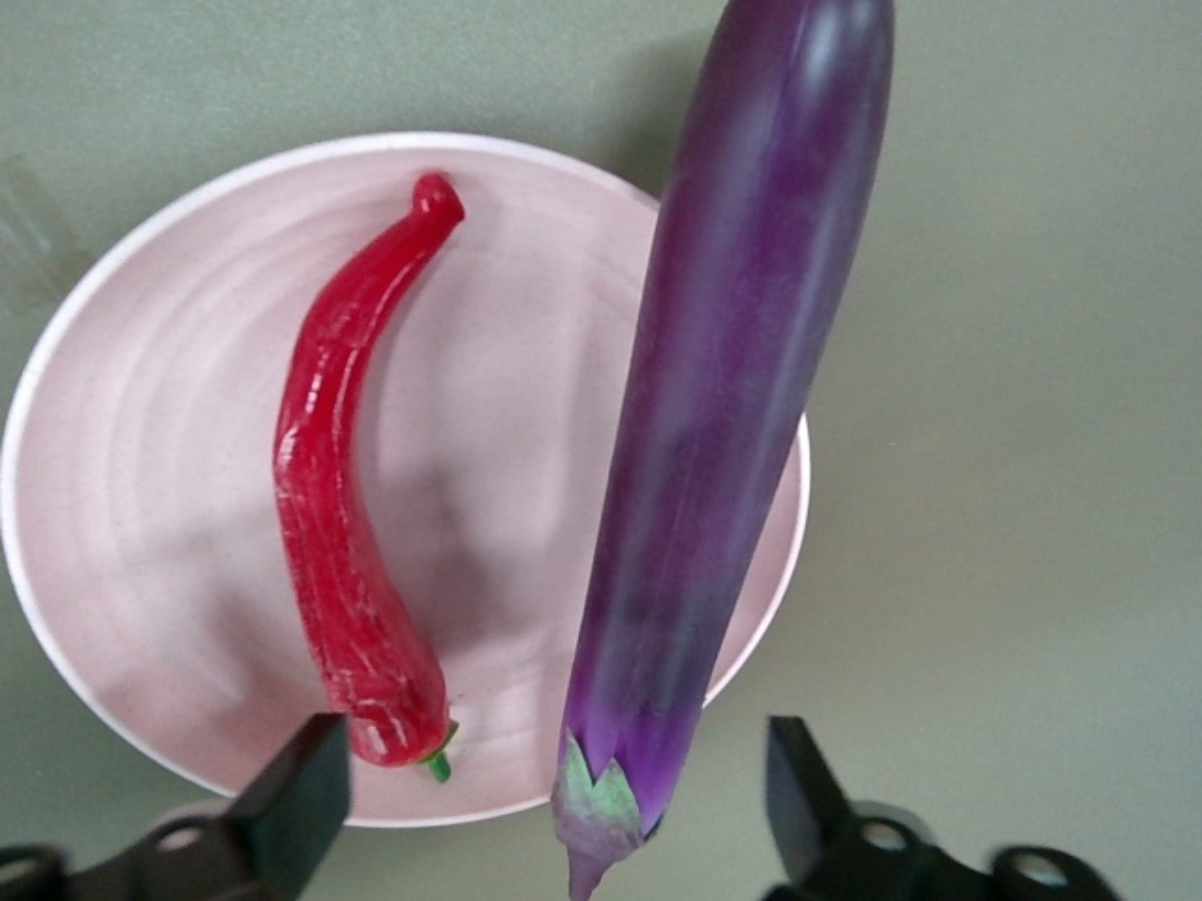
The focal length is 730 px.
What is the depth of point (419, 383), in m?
0.192
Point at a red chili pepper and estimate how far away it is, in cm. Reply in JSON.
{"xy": [382, 674], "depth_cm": 19.2}
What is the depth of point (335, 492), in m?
0.174
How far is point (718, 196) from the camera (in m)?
0.119
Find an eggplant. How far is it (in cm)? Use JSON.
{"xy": [778, 151], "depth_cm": 11.4}
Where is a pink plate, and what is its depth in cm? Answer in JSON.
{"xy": [143, 552], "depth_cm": 18.3}
